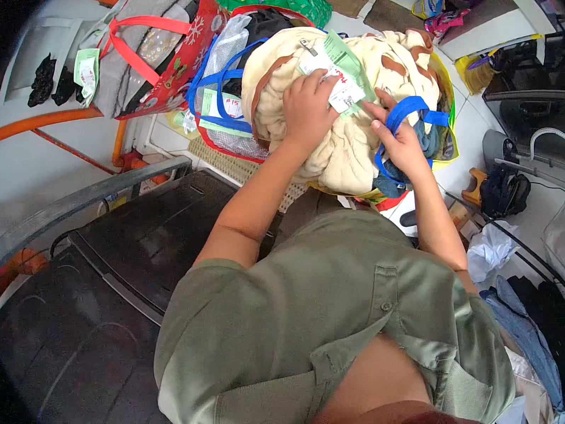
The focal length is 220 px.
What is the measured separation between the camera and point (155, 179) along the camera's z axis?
1.351 metres

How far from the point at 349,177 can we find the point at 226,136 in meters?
0.342

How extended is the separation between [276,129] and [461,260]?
1.335 feet

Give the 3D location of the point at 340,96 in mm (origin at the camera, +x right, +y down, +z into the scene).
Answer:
(90, -191, 311)

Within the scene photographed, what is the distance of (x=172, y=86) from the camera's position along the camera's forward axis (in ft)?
1.305

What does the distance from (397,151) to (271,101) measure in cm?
23.1

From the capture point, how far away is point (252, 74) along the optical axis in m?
0.379

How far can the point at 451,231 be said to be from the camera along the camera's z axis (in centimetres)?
26.4

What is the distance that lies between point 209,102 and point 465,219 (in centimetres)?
130.9

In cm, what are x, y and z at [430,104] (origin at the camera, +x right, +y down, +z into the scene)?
(29.3, -22.3, 32.4)

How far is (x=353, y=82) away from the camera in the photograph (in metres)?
0.296

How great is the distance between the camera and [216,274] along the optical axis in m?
0.222

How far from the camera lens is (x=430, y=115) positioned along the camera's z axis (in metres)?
0.326

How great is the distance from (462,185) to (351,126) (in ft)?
4.064

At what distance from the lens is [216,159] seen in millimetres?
1221

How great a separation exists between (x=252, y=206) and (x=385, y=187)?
256mm

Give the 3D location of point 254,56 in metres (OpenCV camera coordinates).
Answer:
(-0.064, -0.317, 0.358)

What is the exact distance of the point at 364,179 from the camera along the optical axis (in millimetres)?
399
